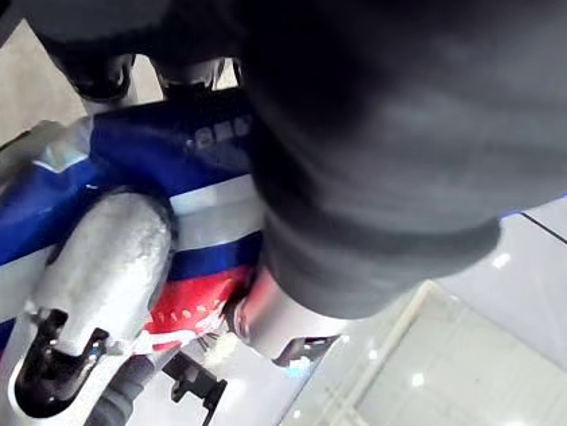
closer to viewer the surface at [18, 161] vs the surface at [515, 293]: the surface at [18, 161]
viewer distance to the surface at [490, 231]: 6.9 cm
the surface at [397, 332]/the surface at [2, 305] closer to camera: the surface at [2, 305]
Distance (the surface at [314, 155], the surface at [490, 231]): 3.2 cm
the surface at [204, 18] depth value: 7.6 cm
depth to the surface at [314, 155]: 6.3 cm
